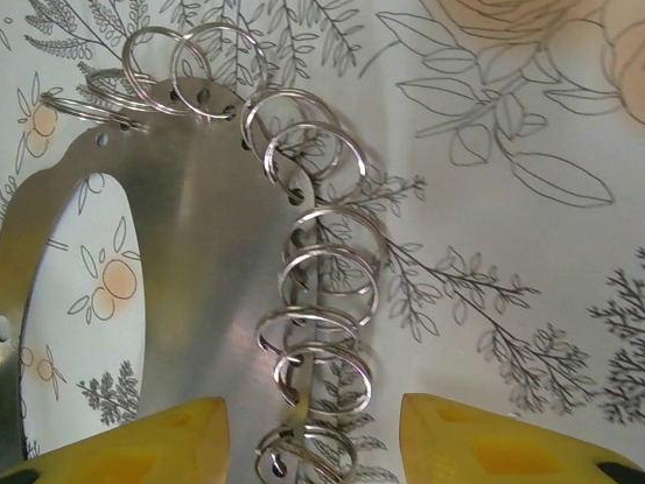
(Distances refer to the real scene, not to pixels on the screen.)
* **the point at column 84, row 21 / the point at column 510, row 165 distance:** 12.8 cm
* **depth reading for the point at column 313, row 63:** 11.1 cm
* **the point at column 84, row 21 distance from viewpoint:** 13.5 cm
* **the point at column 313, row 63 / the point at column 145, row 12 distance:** 5.5 cm
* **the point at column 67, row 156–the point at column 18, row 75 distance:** 3.5 cm
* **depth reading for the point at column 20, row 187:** 14.5 cm
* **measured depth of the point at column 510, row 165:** 9.7 cm
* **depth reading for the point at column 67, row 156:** 13.8 cm
